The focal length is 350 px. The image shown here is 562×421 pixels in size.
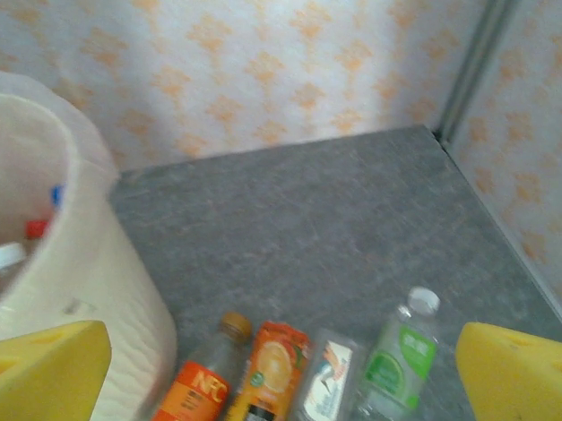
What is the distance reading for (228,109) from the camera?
57.7 cm

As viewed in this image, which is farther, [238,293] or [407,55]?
[407,55]

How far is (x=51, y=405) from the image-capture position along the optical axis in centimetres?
7.2

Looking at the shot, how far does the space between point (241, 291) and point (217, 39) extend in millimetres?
352

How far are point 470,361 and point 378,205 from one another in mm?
491

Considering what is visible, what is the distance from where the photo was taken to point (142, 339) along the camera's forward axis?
32.2 cm

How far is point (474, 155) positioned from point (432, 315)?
34.2 cm

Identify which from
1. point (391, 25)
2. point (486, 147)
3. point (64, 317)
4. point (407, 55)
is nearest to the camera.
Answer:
point (64, 317)

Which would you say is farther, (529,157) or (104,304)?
(529,157)

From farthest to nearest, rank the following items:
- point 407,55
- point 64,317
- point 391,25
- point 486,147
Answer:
point 486,147 → point 407,55 → point 391,25 → point 64,317

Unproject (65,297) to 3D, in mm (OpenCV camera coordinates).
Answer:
(-124, 50, 201)

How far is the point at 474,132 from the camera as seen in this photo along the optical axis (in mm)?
628

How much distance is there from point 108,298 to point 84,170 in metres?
0.094

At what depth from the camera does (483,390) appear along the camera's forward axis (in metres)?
0.084

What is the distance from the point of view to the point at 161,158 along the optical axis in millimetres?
631

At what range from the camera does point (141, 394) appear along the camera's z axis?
0.342 meters

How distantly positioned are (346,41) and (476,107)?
27.1 centimetres

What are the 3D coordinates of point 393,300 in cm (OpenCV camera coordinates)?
(15.1, 12.0, 46.7)

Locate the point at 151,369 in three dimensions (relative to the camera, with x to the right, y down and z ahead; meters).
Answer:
(-0.130, 0.159, 0.350)

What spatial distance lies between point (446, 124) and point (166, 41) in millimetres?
514

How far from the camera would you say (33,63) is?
46.3cm

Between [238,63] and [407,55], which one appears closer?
[238,63]

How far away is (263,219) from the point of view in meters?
0.556
